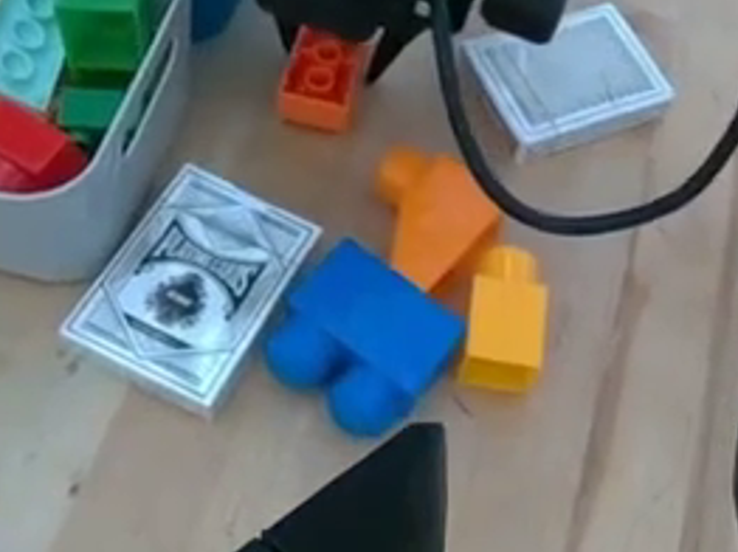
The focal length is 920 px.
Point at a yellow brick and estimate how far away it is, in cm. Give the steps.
Position in the image: (505, 319)
Endpoints: (495, 392), (516, 250)
Size in the image = √((516 - 495)² + (392 - 250)²) = 144 px
Actual size ≈ 6.1 cm
Depth = focal length · actual size / size in the image = 920 · 6.1 / 144 = 39.0 cm
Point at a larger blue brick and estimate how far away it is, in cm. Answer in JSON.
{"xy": [359, 328], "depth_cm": 35.9}
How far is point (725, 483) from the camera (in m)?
0.395
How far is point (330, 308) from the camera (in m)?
0.360
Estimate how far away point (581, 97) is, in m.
0.451
